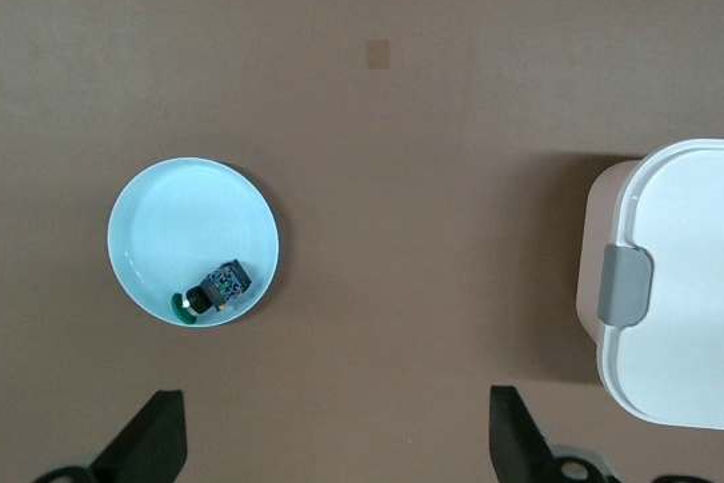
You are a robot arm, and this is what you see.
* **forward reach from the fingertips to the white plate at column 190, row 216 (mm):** 400
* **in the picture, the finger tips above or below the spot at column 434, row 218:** below
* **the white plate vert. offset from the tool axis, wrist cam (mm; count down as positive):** -12
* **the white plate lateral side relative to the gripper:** left
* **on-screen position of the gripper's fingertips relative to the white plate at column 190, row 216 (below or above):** below
